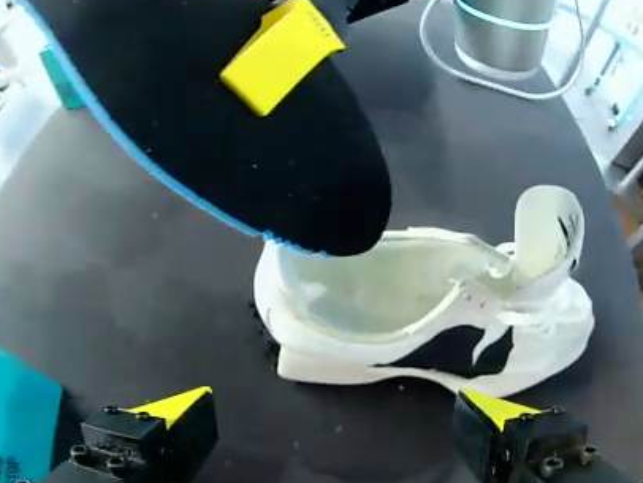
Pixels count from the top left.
- Estimate how far the spot at pixel (448, 227) lies from the spot at pixel (117, 57) in the physical scene. Don't use digits.
- thirty-two centimetres
- What's the as-the-crow-flies distance from the spot at pixel (550, 67) to the spot at pixel (585, 81)? Don't use digits.
- forty-three centimetres
- How far is the spot at pixel (117, 57) from where the picture was taken? Don't use digits.
- seven centimetres
- As seen in the photo, which lies farther from the camera: the spot at pixel (247, 363) or the spot at pixel (585, 81)?
- the spot at pixel (585, 81)
- Seen from the camera, which is farther off, the spot at pixel (550, 67) or the spot at pixel (448, 227)?
- the spot at pixel (550, 67)
- Determine whether the spot at pixel (151, 184) or the spot at pixel (70, 406) is closer to the camera.
- the spot at pixel (70, 406)
- What's the 3D distance the spot at pixel (151, 184) to the spot at pixel (70, 406)? Don't use digits.
- twenty-five centimetres
